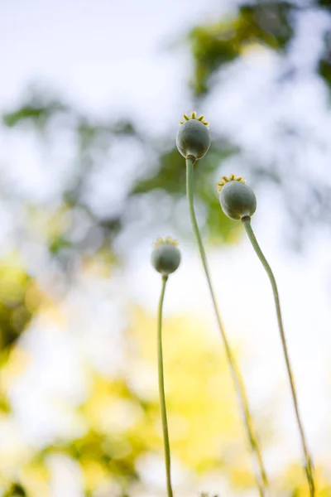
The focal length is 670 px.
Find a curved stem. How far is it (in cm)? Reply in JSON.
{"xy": [226, 341], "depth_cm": 48.5}
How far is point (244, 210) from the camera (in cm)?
54.0
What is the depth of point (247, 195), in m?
0.542
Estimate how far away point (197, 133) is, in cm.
56.0
